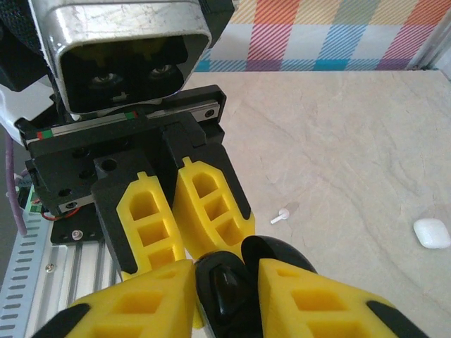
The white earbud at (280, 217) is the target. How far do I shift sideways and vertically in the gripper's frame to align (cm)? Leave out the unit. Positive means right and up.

8.4, -17.2

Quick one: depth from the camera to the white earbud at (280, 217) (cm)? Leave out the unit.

41.1

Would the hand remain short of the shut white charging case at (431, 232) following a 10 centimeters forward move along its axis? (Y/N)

Y

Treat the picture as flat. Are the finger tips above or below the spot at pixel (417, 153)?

below

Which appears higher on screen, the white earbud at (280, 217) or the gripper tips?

the white earbud at (280, 217)

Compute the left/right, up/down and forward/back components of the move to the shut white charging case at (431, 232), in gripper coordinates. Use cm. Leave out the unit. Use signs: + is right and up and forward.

30.5, -18.8, 25.4

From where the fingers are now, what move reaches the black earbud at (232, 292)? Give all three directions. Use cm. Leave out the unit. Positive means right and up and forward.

0.2, -0.1, -0.6

